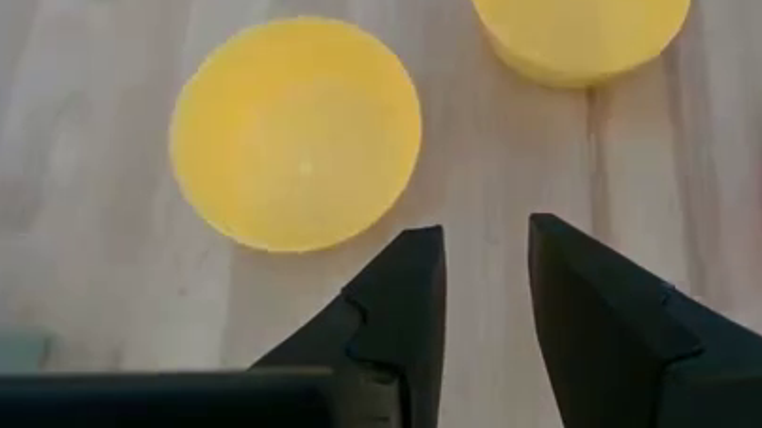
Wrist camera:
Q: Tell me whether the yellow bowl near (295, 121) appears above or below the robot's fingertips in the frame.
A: above
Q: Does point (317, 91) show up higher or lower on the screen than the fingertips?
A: higher
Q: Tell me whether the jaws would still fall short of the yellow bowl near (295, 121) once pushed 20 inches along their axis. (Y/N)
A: N
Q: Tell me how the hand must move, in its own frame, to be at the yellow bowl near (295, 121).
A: left by 3.2 inches; down by 2.2 inches; forward by 8.6 inches
